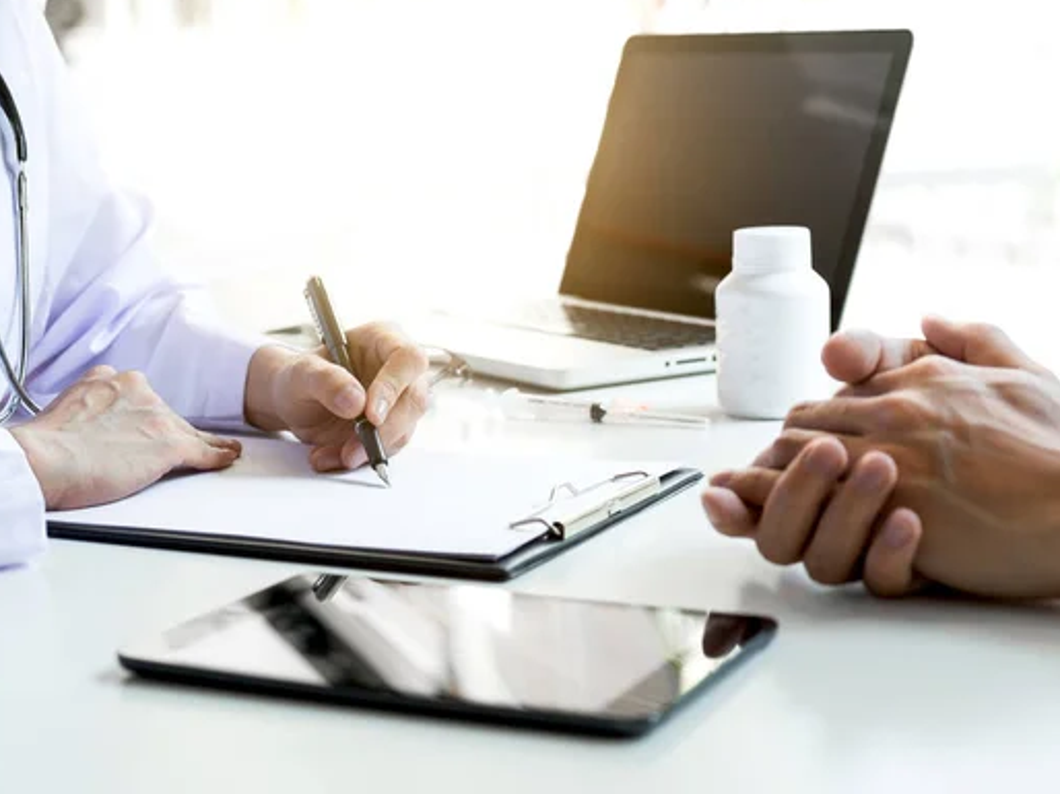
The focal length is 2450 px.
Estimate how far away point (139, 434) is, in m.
1.10
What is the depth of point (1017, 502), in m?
0.91
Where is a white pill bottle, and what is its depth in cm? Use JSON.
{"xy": [770, 324], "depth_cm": 120.8}
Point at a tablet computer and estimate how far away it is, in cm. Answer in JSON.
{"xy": [458, 654], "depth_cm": 85.7}
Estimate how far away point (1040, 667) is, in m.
0.85
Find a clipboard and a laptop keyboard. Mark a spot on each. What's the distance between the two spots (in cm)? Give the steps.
Clipboard: pixel (506, 564), depth ≈ 95.3 cm
Laptop keyboard: pixel (611, 326), depth ≈ 146.1 cm
Difference in the image plane ≈ 12.3 cm
Depth difference = 146.1 − 95.3 = 50.8 cm
Total distance = √(difference in the image plane² + depth difference²) = √(12.3² + 50.8²) = 52.3 cm
